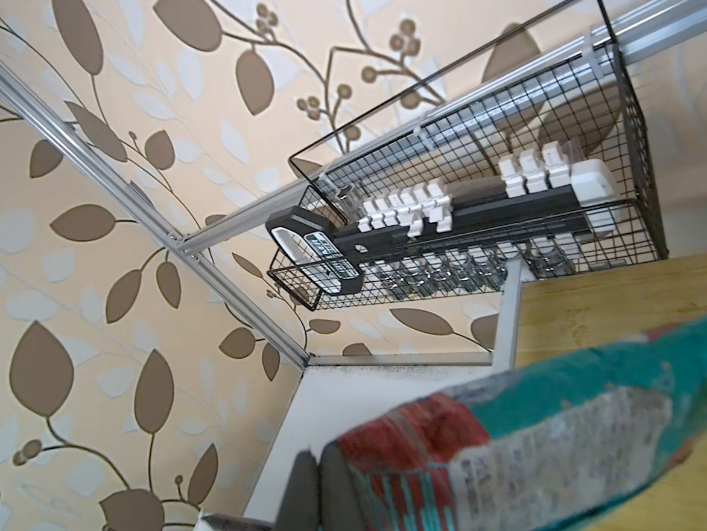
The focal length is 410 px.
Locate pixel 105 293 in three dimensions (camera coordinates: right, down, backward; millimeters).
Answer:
(-501, 53, -782)

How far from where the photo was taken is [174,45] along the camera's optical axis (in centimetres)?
51.4

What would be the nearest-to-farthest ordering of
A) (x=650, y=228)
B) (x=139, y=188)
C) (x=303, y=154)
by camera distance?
(x=650, y=228), (x=303, y=154), (x=139, y=188)

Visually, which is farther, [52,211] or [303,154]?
[52,211]

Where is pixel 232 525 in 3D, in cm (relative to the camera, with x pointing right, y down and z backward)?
(-13.8, 27.2, -46.2)

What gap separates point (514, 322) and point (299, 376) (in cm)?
88.4

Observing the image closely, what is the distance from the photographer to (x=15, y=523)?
2.097 feet

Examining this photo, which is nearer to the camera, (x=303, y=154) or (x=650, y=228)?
(x=650, y=228)

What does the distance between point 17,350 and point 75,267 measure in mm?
163

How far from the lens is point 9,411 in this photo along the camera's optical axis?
65.0cm

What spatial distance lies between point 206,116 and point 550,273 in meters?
0.507

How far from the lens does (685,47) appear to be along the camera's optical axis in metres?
0.344

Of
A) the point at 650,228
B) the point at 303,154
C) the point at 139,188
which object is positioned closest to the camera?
the point at 650,228

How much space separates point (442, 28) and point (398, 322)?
52.2 centimetres

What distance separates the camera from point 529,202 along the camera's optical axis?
29.9 centimetres

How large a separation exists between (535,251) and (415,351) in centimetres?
55.2

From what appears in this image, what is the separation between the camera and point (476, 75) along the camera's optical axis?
0.413 m

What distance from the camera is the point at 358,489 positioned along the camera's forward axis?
89mm

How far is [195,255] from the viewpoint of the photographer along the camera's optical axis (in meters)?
0.902

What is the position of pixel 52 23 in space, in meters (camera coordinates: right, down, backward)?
(-0.462, -0.347, -0.564)

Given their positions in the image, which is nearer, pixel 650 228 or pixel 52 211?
pixel 650 228

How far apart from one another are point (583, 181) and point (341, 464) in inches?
10.03

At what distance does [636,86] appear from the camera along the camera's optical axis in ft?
1.233
